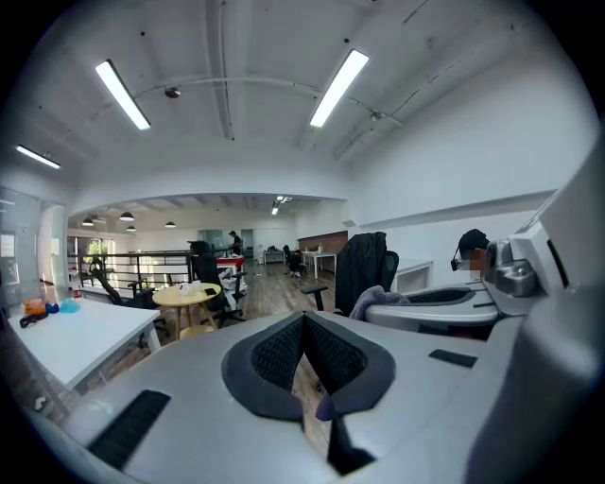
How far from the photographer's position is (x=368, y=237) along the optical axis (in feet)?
3.722

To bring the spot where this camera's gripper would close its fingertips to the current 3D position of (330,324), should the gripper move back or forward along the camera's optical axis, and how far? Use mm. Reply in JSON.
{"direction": "back", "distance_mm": 29}

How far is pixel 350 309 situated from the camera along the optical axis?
1.092 metres

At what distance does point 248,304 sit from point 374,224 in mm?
2923

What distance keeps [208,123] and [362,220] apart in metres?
3.809

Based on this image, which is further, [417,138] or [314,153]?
[314,153]

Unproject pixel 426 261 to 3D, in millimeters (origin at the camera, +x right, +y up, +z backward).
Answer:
(1795, -283, -1679)

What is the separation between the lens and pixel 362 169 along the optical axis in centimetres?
285.3

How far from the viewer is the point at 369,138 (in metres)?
2.291

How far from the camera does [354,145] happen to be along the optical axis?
2550 millimetres

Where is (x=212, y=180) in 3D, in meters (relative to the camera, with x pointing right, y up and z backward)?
(-1.781, 1.218, -2.406)

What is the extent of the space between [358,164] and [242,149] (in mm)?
2591

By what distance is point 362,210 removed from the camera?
2986 mm

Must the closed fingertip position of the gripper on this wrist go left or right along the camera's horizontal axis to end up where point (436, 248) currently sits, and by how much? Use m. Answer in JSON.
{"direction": "right", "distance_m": 1.912}

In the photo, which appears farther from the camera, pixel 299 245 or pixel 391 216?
pixel 299 245

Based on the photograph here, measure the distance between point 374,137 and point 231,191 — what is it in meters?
2.989

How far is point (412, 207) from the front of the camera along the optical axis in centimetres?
188.8

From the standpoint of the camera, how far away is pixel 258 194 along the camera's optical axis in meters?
2.740

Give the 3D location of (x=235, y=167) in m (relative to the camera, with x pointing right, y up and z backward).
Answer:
(-1.355, 1.503, -2.547)

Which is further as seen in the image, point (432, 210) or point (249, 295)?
point (249, 295)

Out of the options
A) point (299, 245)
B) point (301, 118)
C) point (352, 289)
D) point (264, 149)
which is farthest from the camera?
point (299, 245)

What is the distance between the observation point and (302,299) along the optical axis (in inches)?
106.76

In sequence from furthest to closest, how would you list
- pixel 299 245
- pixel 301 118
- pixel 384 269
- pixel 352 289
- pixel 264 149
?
pixel 299 245
pixel 264 149
pixel 301 118
pixel 352 289
pixel 384 269

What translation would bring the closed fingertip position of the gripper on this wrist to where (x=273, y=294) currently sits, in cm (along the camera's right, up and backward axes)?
(-65.2, -111.0, -290.1)

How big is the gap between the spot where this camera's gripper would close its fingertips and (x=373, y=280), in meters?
1.010

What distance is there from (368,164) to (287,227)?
4.242 m

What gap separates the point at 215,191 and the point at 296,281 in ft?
10.134
